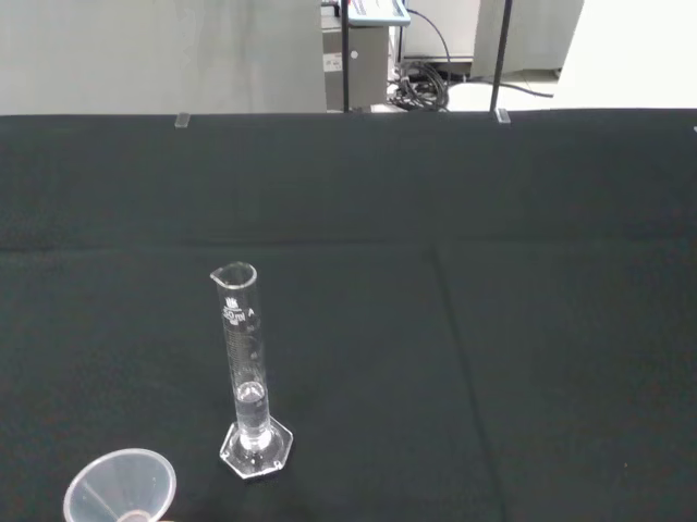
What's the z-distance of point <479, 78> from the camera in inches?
roughly 97.8 inches
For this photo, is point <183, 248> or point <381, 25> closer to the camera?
point <183, 248>
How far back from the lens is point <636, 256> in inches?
roughly 31.0 inches
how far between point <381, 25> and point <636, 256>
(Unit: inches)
roughly 52.5 inches
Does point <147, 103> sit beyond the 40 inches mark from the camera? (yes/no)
yes
